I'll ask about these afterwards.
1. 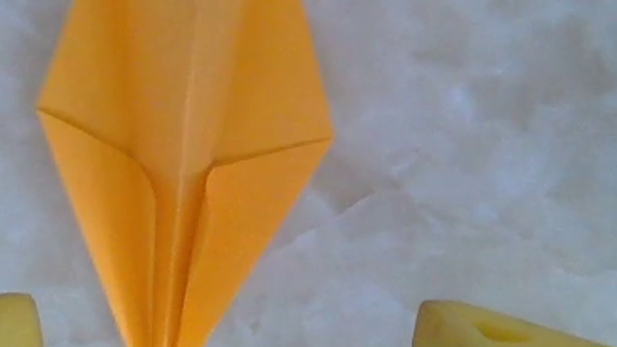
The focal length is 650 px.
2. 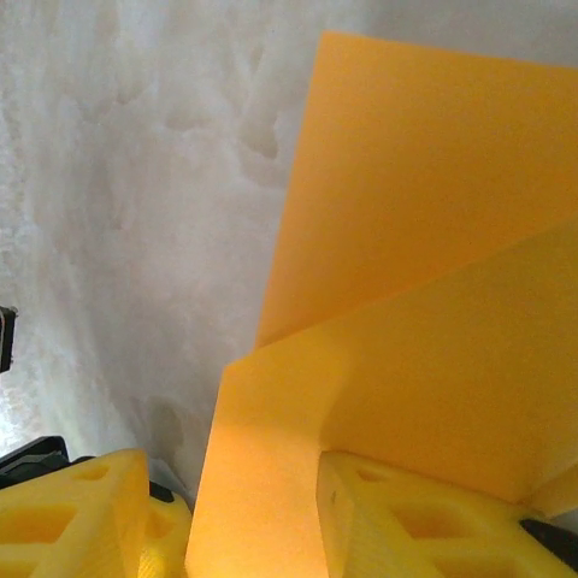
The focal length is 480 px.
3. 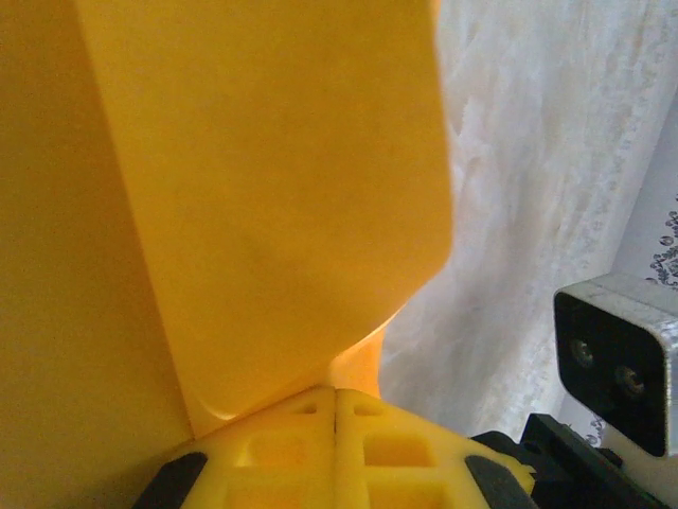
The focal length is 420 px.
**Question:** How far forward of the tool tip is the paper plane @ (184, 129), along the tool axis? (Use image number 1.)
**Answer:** 15cm

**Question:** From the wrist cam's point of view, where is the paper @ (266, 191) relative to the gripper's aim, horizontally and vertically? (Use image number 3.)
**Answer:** 1cm left and 5cm up

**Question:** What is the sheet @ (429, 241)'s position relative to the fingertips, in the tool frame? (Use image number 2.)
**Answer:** 3cm right, 5cm up and 0cm forward

